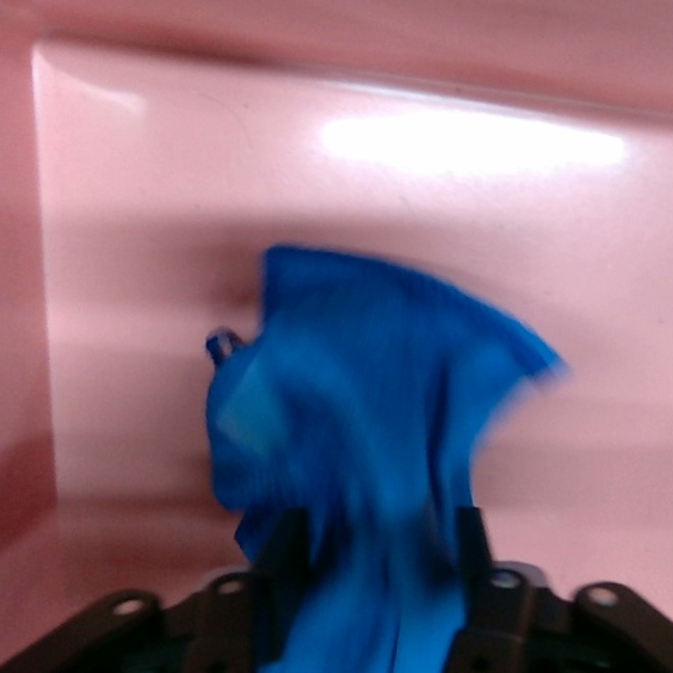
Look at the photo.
What forward advance puts the fingertips level with the pink bin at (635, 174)?
Close to 0.029 m.

From what the wrist cam shows, up or down to be dead-on the cloth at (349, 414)?
It has to go up to point at the cloth.

How far from the camera would you say the cloth is?
The cloth sits about 0.147 m away.

The pink bin: lateral and vertical shift needed to align the TCP?
Go 0.084 m to the right and 0.112 m up.

What's the lateral misalignment of the cloth relative to the jaws?
I'd say 0.008 m to the left.

